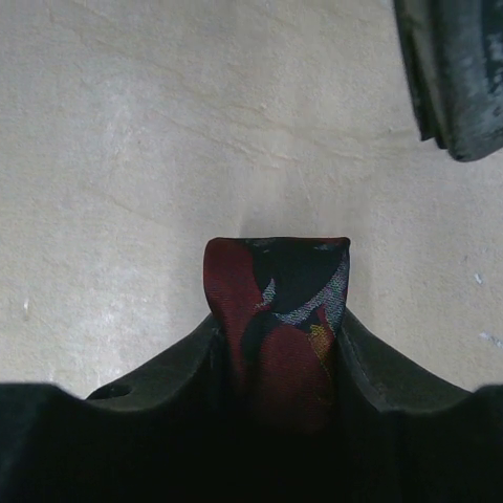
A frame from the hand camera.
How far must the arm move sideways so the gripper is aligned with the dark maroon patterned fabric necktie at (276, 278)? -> Compared with the fingertips, the dark maroon patterned fabric necktie at (276, 278) sits off to the side by 1 millimetre left.
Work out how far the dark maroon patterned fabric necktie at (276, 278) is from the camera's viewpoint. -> The dark maroon patterned fabric necktie at (276, 278) is at a depth of 112 millimetres.
